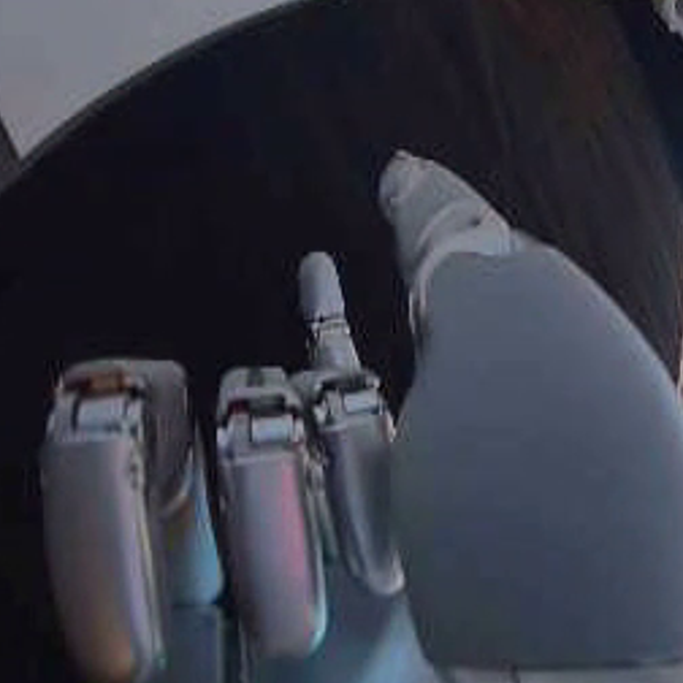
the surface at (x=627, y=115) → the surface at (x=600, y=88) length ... 0.300 metres
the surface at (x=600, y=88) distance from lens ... 1.211 metres
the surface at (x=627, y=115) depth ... 1.324 metres
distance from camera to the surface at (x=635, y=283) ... 1.110 metres
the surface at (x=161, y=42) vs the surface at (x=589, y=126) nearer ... the surface at (x=161, y=42)
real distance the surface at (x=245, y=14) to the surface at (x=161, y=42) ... 0.069 metres
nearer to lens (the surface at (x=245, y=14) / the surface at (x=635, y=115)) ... the surface at (x=245, y=14)
